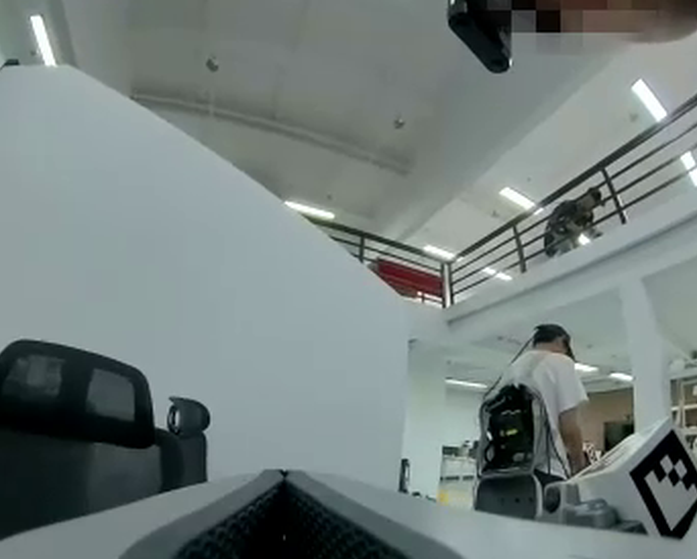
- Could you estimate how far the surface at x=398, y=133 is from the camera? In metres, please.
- 5.42 m
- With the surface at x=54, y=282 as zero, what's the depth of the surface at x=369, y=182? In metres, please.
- 5.11 m
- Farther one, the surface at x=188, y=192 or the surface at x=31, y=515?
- the surface at x=188, y=192
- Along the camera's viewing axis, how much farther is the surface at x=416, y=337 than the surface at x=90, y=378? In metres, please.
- 3.97 m
